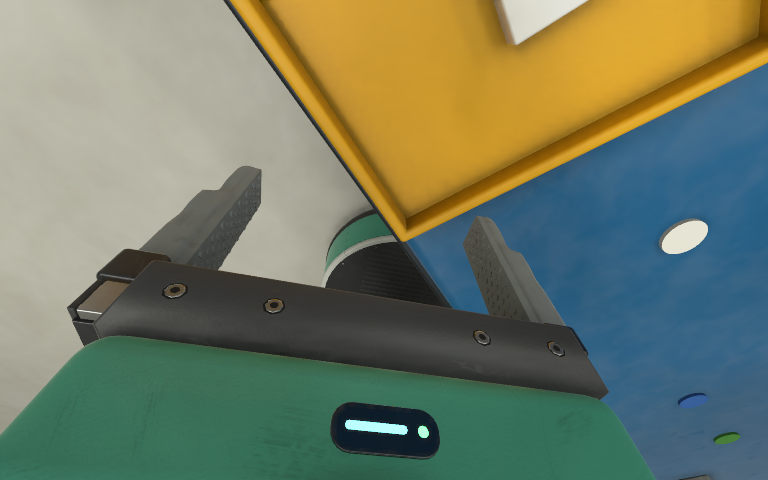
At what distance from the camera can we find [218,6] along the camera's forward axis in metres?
0.883

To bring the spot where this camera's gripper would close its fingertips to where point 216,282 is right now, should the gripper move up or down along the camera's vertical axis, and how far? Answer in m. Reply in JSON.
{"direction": "down", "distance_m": 0.026}

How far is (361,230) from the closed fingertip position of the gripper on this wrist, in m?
0.954

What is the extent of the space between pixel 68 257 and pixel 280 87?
1.274m

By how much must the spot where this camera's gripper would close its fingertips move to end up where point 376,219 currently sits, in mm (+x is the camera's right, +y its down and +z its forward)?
(-20, -59, 976)

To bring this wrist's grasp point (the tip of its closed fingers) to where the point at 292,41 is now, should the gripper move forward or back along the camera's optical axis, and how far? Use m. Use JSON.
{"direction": "forward", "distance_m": 0.034}

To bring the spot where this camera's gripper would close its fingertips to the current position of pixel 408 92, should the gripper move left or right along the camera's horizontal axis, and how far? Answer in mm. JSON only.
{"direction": "right", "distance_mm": 24}

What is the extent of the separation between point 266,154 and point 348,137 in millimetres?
1017

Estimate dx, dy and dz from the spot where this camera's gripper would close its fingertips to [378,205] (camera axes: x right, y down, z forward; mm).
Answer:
(3, -11, 81)

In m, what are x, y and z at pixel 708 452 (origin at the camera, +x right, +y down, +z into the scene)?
(0.638, 0.418, 0.612)

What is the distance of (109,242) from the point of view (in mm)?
1345

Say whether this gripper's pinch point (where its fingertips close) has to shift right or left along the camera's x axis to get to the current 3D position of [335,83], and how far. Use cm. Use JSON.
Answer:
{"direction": "left", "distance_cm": 2.6}

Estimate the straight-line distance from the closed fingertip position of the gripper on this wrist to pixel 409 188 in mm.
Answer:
102

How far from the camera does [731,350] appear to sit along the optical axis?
0.420 m

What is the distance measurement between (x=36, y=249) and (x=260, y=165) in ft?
3.694

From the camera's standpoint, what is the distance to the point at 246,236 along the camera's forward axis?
52.64 inches

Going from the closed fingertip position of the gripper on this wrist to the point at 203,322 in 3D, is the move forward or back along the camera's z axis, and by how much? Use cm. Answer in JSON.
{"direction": "back", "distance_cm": 10.1}

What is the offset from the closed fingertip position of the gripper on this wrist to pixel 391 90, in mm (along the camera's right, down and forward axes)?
(12, -87, 52)

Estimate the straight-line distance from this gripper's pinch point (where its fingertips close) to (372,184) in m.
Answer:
0.076

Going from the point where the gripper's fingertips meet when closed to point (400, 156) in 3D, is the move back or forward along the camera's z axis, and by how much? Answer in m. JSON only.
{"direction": "forward", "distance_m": 0.079}
